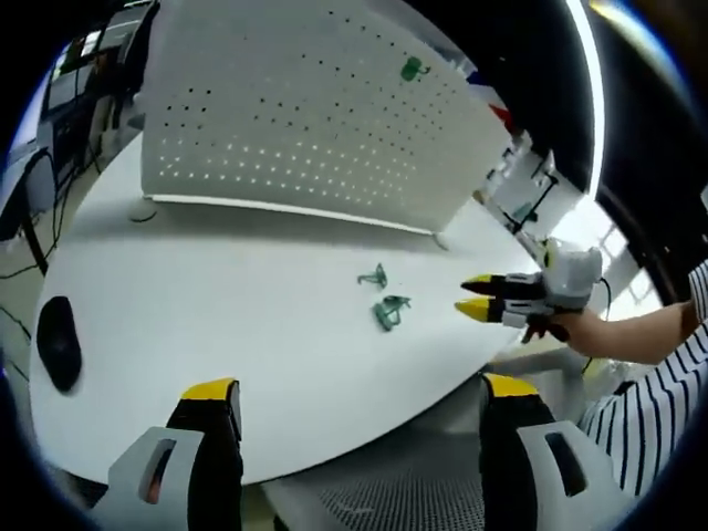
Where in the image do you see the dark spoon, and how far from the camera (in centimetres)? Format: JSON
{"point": null, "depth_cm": null}
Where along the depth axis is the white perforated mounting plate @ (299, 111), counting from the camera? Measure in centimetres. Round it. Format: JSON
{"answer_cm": 27}
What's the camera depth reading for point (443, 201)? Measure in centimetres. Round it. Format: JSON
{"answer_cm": 55}
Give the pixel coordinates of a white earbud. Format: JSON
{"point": null}
